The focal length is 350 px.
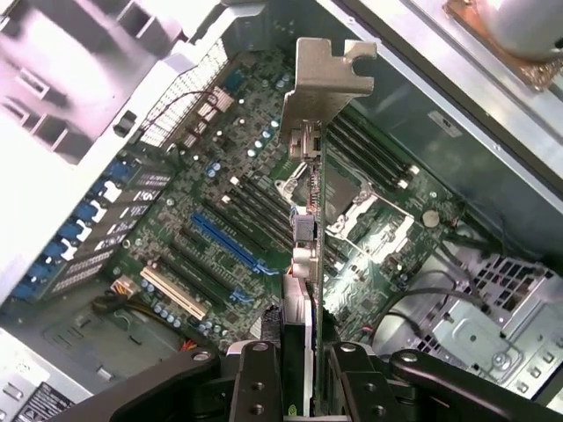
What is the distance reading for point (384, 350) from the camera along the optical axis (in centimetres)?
42.2

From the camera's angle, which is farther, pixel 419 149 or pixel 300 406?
pixel 419 149

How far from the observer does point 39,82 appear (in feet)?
1.205

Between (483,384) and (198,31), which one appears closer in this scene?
(483,384)

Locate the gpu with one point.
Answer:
(303, 149)

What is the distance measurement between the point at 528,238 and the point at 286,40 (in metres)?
0.325

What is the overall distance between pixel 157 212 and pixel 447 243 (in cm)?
34.3

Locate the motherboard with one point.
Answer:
(221, 176)

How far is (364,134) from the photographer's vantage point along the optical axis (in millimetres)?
387

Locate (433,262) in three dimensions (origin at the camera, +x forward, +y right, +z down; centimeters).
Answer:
(40.9, 18.1, 5.6)

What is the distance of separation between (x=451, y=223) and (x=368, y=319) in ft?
0.476

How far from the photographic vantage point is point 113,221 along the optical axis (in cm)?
31.9

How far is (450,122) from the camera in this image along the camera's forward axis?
0.255 metres

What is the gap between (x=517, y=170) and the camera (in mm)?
247

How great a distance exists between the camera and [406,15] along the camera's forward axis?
405 mm

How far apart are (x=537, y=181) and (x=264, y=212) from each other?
25.0cm

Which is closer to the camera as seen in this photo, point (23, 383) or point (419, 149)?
point (23, 383)

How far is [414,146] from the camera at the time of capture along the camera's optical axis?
14.41 inches

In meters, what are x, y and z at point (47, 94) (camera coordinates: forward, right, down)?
(0.372, -0.253, -0.131)
